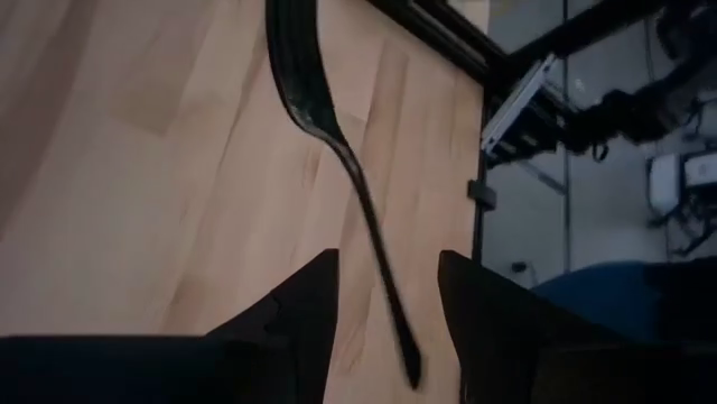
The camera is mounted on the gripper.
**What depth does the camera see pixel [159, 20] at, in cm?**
About 30.7 cm from the camera.

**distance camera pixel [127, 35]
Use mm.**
It's roughly 291 mm from the lens.

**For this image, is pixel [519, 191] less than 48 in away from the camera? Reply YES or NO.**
NO.

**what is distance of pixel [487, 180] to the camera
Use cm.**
Depth: 52.6 cm.

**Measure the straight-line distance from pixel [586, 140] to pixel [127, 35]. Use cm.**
About 71.7 cm apart.

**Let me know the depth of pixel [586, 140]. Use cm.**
About 66.9 cm from the camera.

